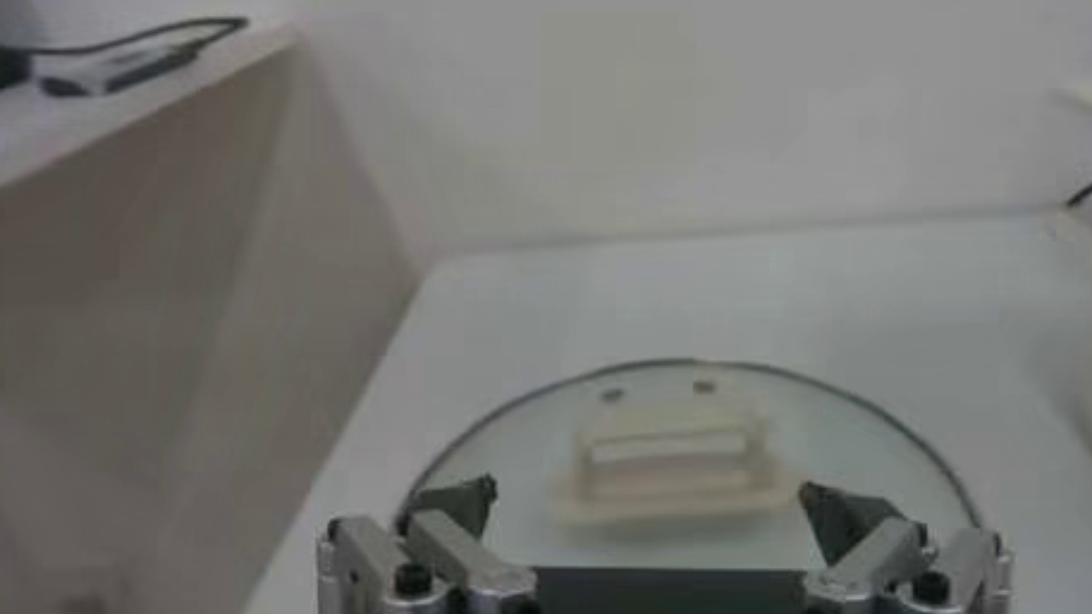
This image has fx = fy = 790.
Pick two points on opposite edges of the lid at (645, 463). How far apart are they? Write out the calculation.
Real span ≈ 27.3 cm
Endpoints: (438, 460), (950, 469)
Apparent span = √((950 - 438)² + (469 - 460)²) = 512 px
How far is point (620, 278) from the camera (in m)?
0.61
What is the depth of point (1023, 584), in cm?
33.3
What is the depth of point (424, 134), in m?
0.65
